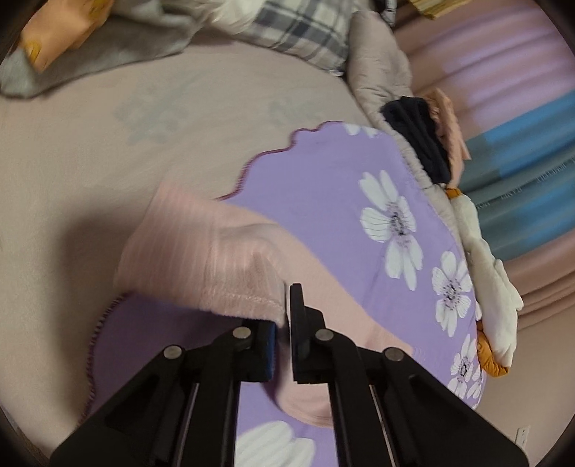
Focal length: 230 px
[request] farther from camera: the surface at (318,59) than the surface at (340,247)? True or false?
[reply] True.
[request] I want to know how far the surface at (462,189) is from the camera. Tell me briefly.
[reply] It's about 100.1 centimetres away.
[request] Could you estimate how far the surface at (113,283) is from the camera? Tell me briefly.
[reply] Its depth is about 9.7 centimetres.
[request] Find the depth of the surface at (191,139). Tell me briefly.
[reply] Approximately 16.3 centimetres.
[request] What's the range from the camera to the surface at (390,103)? Tell me briefly.
[reply] The surface at (390,103) sits about 46.7 centimetres away.
[request] distance camera the surface at (265,180)
Tell me briefly.
[reply] Depth: 20.2 centimetres.
[request] Estimate how far the surface at (340,247) lies from the surface at (113,283) in the physical scene. Tell me briefly.
[reply] The distance is about 21.5 centimetres.
